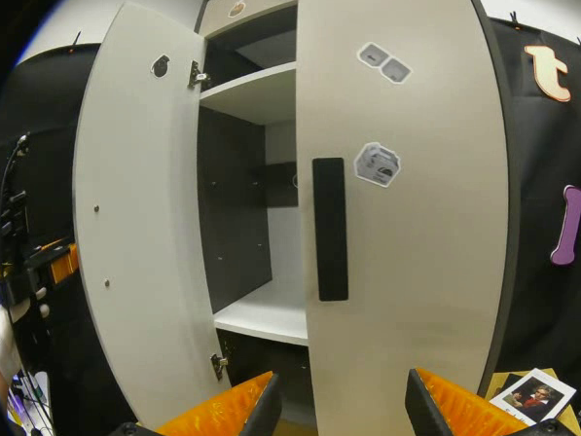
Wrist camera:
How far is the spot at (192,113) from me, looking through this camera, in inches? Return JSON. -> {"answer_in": 20.1}
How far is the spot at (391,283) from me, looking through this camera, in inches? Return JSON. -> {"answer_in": 12.8}
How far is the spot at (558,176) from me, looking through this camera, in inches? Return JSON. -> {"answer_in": 24.5}
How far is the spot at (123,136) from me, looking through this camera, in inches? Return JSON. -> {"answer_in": 14.9}
